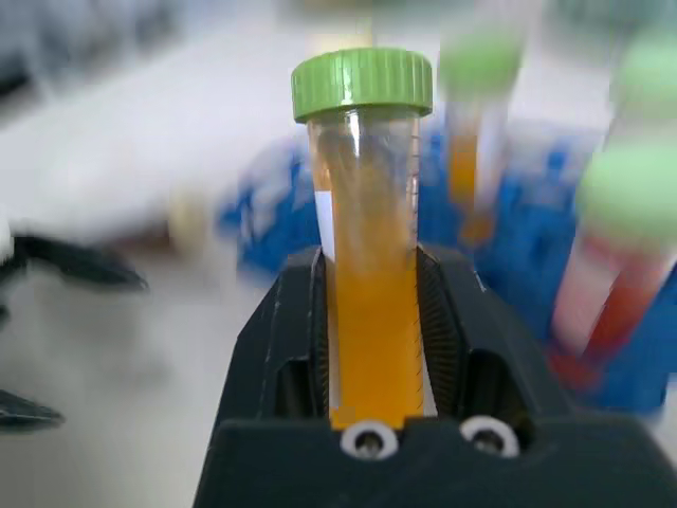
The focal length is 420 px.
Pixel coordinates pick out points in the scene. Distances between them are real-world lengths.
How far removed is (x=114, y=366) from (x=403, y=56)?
242 millimetres

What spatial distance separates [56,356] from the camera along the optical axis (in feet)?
0.851

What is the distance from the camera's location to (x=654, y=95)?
138 millimetres

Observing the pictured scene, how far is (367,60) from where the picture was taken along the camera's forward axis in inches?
3.19

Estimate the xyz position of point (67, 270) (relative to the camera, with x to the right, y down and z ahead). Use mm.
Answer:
(-140, 8, 216)

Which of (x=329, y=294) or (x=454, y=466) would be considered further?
(x=329, y=294)

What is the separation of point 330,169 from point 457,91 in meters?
0.114

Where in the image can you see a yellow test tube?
[370, 287]

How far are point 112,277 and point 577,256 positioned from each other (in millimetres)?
209

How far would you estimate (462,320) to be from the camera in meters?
0.069

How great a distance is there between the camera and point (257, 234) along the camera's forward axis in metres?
0.245

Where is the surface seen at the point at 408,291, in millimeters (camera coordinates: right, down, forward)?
(18, 9, 100)

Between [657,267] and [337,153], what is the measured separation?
0.095m

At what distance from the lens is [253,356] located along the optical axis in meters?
0.066

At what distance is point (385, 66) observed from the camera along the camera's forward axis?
0.269 feet

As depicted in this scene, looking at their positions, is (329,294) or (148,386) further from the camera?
(148,386)

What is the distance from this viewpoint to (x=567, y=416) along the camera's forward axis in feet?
0.198

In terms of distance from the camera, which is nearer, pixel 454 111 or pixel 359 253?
pixel 359 253
